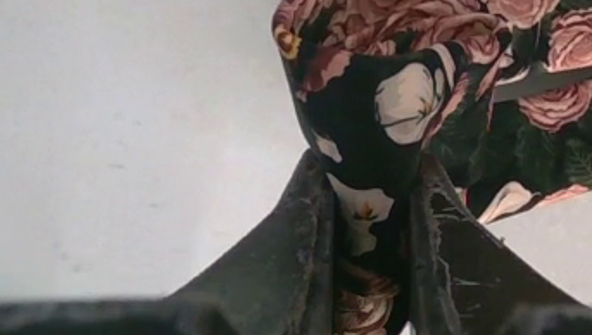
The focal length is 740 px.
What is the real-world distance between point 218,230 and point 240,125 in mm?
36

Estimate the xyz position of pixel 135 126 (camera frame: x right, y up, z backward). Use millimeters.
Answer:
(-44, 12, -217)

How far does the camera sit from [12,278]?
24.6 centimetres

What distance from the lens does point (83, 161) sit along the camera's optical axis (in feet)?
0.734

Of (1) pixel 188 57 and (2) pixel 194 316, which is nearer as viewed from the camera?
(2) pixel 194 316

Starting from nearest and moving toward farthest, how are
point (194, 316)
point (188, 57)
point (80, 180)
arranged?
point (194, 316) → point (188, 57) → point (80, 180)

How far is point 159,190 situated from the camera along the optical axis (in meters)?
0.225

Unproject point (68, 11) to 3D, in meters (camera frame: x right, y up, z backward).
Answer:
(-0.060, 0.042, -0.202)

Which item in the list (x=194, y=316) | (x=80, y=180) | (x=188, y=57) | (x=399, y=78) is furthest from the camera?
(x=80, y=180)

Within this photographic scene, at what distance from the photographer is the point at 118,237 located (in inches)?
9.24

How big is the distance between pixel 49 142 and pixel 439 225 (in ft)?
0.492

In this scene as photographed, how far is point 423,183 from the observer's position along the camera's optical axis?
11.9cm

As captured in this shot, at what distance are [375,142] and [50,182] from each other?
0.141 m

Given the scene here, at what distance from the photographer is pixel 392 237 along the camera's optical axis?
0.398ft

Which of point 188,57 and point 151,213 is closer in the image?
point 188,57

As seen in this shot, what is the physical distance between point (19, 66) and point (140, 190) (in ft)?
0.158

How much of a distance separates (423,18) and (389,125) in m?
0.046

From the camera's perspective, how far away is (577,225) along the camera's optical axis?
0.708ft

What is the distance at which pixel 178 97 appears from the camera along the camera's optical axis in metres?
0.211

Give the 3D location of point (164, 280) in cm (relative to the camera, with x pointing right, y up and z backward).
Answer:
(-3.9, -3.4, -24.0)

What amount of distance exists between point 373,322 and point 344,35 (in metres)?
0.052

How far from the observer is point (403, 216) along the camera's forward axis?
0.120 meters

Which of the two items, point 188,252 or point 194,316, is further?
point 188,252
